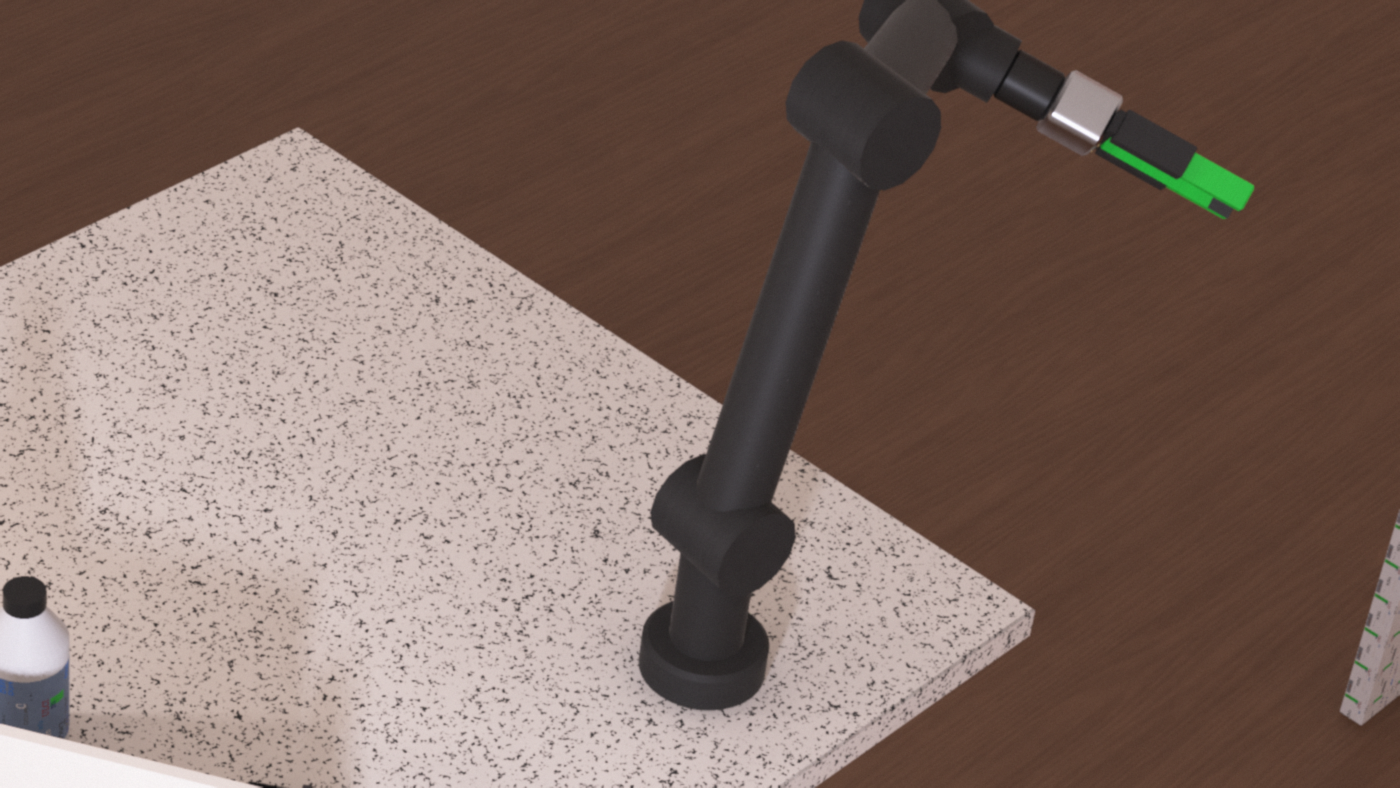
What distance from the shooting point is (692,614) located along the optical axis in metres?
2.66

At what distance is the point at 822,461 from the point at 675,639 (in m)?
1.74

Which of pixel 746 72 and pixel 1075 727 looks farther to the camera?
pixel 746 72

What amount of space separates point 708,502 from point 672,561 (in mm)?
224

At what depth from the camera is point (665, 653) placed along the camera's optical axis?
268.2 centimetres

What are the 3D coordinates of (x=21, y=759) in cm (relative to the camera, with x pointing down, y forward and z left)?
(24.4, 242.8, 45.3)

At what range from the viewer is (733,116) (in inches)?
196.39

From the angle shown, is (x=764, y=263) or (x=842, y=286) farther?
(x=764, y=263)

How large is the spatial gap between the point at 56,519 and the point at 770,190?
2.19 metres

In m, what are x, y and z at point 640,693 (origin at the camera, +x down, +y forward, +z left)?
(0.222, 2.697, 0.044)

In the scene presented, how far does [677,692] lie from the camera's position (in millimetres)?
2679

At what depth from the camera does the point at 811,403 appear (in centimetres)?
450.2

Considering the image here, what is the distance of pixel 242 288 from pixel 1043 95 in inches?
27.38

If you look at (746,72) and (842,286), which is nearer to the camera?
(842,286)

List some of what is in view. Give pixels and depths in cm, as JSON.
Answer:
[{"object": "bottle", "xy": [33, 661], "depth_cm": 250.4}]

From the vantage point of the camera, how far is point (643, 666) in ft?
8.86

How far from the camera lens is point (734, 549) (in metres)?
2.59

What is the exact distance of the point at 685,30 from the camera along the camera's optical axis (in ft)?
16.89
